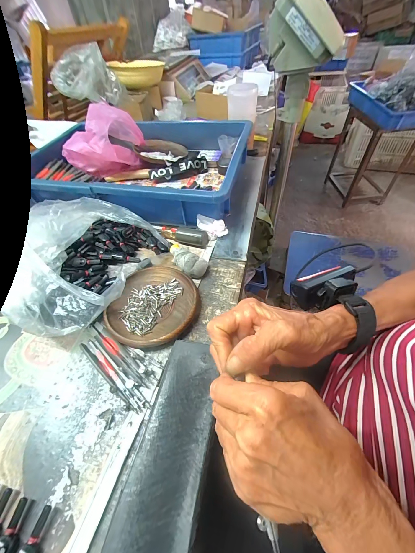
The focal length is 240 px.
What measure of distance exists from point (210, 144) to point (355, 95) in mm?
1139

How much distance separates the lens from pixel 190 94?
0.875m

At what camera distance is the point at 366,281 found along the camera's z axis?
928mm

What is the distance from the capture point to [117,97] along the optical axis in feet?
2.158

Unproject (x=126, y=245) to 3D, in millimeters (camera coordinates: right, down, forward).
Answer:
(-128, -49, 375)

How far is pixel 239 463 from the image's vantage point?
142mm

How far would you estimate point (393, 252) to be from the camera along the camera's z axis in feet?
3.362

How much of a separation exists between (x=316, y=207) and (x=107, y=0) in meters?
1.380

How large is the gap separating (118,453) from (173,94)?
1039 mm

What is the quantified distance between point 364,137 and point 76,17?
5.661ft

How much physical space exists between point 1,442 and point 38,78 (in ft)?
3.337

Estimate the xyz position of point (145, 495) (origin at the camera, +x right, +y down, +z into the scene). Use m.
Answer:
(-0.049, 0.171, 0.184)

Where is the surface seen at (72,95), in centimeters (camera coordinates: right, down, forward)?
(-35.9, -48.1, 62.7)

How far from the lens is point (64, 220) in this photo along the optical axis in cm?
34.5

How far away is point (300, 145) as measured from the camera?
199.6 centimetres

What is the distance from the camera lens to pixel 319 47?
449 mm

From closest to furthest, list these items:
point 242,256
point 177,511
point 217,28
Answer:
point 177,511 → point 242,256 → point 217,28

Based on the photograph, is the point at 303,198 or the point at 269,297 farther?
the point at 303,198

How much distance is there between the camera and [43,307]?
0.885ft

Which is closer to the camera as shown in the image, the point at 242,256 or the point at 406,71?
the point at 242,256

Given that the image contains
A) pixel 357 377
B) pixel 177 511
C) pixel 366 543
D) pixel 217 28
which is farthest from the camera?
pixel 217 28

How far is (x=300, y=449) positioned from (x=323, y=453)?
0.013 m

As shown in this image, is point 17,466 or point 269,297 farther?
point 269,297
